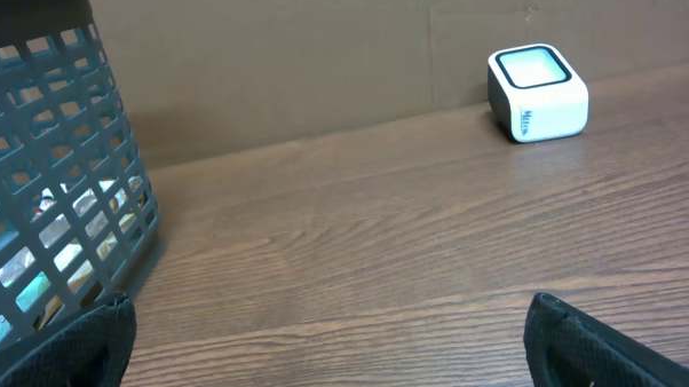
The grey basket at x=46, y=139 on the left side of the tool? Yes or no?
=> Yes.
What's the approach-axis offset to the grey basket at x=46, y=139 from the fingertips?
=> About 18.1 centimeters.
